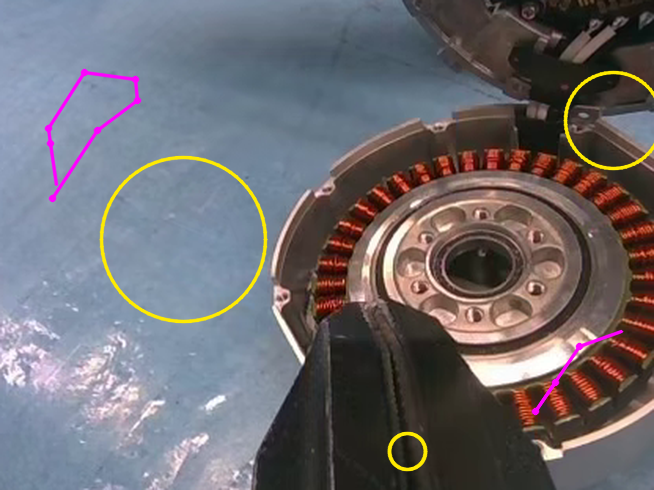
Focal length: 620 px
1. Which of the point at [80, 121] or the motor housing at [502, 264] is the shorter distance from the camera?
Looking at the point at [80, 121] and the motor housing at [502, 264], the camera sits closer to the motor housing at [502, 264].
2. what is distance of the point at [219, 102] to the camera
Seen from the camera, the point at [219, 102] lies at a depth of 10 inches.
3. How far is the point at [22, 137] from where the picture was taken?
The point at [22, 137] appears at a camera distance of 11 inches.
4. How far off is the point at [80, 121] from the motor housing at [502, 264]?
The vector from the motor housing at [502, 264] to the point at [80, 121] has a length of 8 inches.
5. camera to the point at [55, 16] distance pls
Measured from the camera, the point at [55, 16] is 14 inches away.
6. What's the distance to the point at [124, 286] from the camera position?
The point at [124, 286] has a depth from the camera of 8 inches.
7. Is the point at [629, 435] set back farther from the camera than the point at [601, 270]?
No.
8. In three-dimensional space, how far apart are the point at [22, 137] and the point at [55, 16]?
Taking depth into account, the point at [22, 137] and the point at [55, 16] are 4 inches apart.
